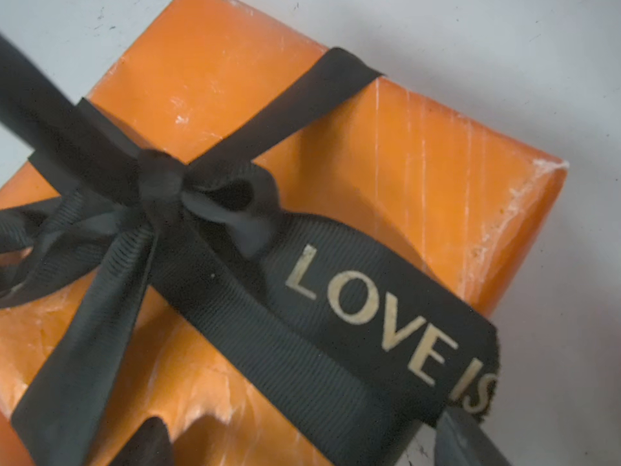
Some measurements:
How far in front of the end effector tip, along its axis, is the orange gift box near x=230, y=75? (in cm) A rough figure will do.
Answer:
About 8 centimeters.
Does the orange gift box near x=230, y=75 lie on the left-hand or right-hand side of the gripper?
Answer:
Going by the photo, left.
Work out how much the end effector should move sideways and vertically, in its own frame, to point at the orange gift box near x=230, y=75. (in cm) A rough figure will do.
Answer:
Go 1 centimeter left and 5 centimeters up.
